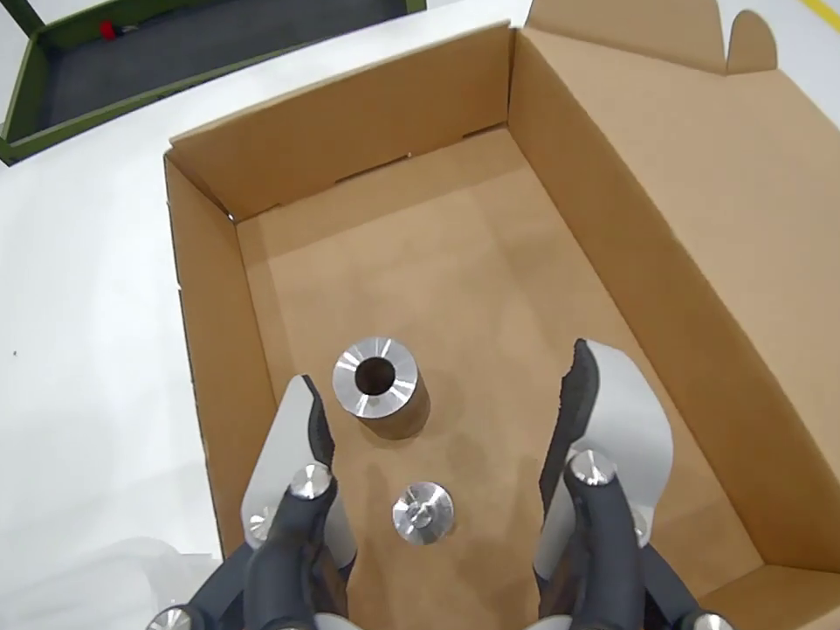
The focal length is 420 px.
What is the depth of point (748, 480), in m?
0.180
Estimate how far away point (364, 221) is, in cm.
27.4
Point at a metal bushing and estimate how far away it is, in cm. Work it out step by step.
Pixel: (375, 377)
Edge pixels: (344, 408), (419, 371)
Apparent span = √((419 − 344)² + (408 − 371)²) = 84 px
Physical span ≈ 3.5 cm
Depth = focal length × physical span / apparent span = 420 × 3.5 / 84 = 17.5 cm
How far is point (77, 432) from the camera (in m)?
0.244
